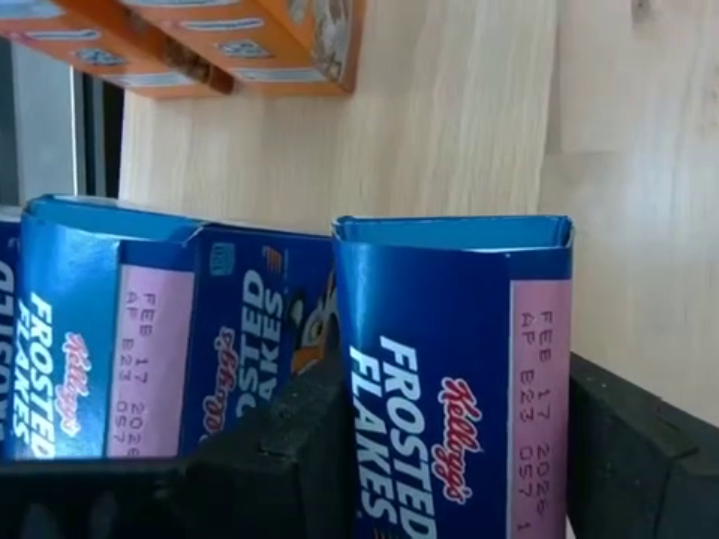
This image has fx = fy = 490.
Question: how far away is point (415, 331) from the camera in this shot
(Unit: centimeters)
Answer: Close to 7.3 cm.

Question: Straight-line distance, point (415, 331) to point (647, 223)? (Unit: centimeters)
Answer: Just about 19.0 cm.

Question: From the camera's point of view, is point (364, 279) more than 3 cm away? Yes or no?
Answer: yes

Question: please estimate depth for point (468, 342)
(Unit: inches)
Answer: The depth is 2.8 in.

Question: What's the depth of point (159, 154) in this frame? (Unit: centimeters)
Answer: It's about 23.7 cm away.

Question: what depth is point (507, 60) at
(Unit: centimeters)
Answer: I'd say 18.9 cm.

